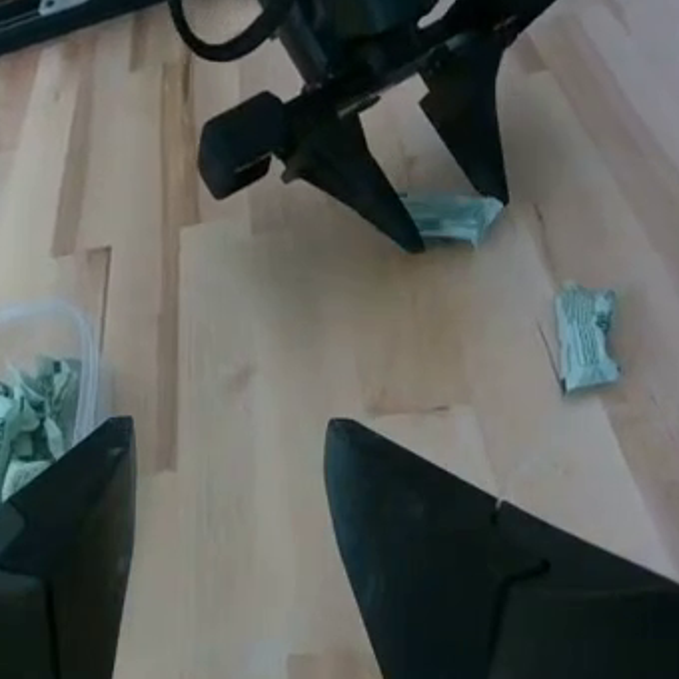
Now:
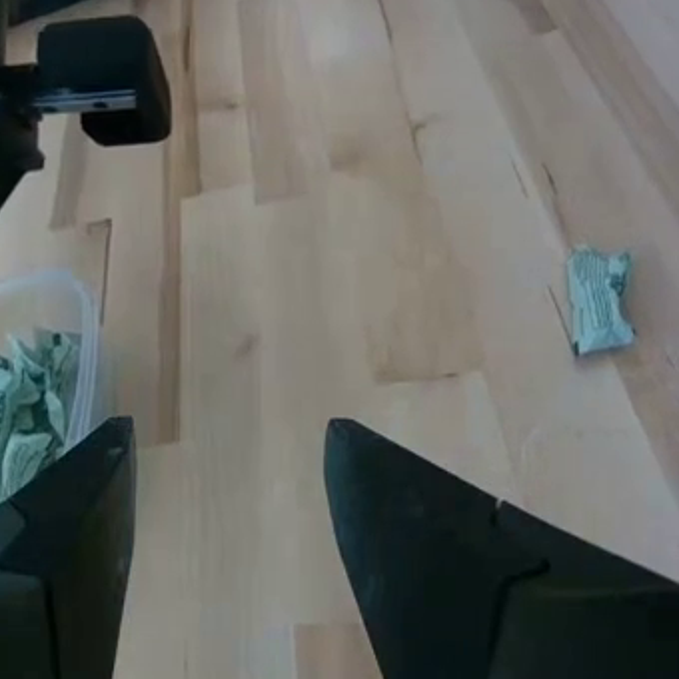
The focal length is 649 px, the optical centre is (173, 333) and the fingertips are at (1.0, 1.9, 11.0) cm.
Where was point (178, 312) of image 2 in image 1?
[176, 341]
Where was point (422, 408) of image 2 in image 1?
[414, 439]
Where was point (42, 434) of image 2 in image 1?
[42, 461]
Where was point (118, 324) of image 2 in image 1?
[117, 349]
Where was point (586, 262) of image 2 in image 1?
[573, 300]
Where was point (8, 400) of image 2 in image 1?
[8, 427]
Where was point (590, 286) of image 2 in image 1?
[577, 324]
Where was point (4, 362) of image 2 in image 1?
[5, 389]
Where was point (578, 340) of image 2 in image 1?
[566, 376]
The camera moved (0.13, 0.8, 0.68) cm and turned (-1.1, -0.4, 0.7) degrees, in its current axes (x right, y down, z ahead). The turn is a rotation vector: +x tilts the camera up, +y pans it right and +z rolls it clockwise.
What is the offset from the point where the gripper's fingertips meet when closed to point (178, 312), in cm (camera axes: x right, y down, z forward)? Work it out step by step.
Same point in image 1: (176, 341)
Lens distortion: small
Without the rotation = (176, 341) rotated by (1.1, 0.4, -0.7) degrees = (181, 328)
Shift in y = 328 - 312 = 16 px
Pixels from centre = 328 - 333 = -5 px
Depth = (focal length * move down - pixels from centre * move ahead) / shift = (649 * 0.8 - (-5) * 0.68) / 16 = (519.2 - (-3.4)) / 16 = 522.6 / 16 = 32.7 cm
Right of the camera = (x - centre x) * depth / focal length = (178 - 173) * 32.7 / 649 = 0.3 cm
Down from the camera = (y - centre y) * depth / focal length = (312 - 333) * 32.7 / 649 = -1.1 cm
From the fingertips = (right, down, depth) - fingertips = (0.3, -1.1, 32.7) - (1.0, 1.9, 11.0) = (-0.7, -3.0, 21.7) cm
If I closed now, would that point be between the fingertips? no
